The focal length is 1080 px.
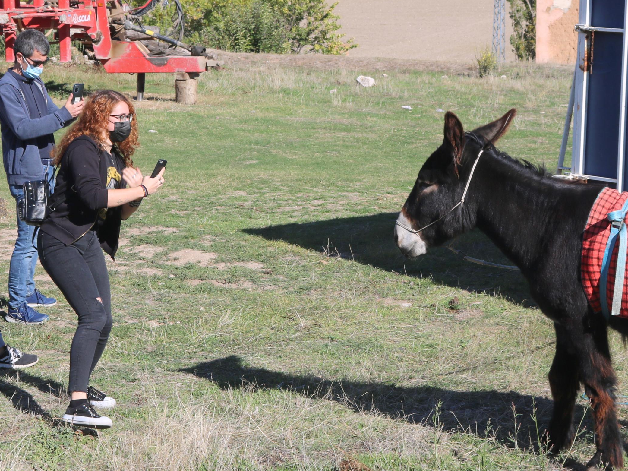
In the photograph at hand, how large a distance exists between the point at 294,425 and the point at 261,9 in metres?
24.1

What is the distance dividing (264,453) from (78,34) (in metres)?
15.1

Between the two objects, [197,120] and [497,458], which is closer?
[497,458]

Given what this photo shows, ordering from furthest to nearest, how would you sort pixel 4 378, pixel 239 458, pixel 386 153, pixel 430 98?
pixel 430 98, pixel 386 153, pixel 4 378, pixel 239 458

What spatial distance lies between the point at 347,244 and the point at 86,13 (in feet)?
32.4

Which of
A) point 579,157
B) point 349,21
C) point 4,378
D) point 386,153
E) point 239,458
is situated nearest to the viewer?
point 239,458

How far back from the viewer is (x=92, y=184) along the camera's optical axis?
18.5 ft

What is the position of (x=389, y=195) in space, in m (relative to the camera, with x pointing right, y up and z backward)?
(0.89, 0.47, -12.75)

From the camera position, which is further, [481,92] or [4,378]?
[481,92]

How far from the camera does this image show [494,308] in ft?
28.1

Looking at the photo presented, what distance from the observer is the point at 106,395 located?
6.39m

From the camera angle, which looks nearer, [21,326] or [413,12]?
[21,326]

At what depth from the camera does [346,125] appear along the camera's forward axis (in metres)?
18.0

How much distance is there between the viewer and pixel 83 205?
5.78 m

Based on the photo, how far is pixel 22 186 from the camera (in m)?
7.73

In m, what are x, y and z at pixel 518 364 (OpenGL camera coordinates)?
(1.36, -0.86, -7.18)

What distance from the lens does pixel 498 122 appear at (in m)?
5.60

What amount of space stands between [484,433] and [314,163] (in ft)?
30.1

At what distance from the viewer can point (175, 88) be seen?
19.9 m

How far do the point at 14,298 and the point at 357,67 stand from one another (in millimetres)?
17103

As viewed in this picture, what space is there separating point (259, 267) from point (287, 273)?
0.34 meters

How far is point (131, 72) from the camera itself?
62.0ft

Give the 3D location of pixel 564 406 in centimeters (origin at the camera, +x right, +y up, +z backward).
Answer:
(129, -88, -555)
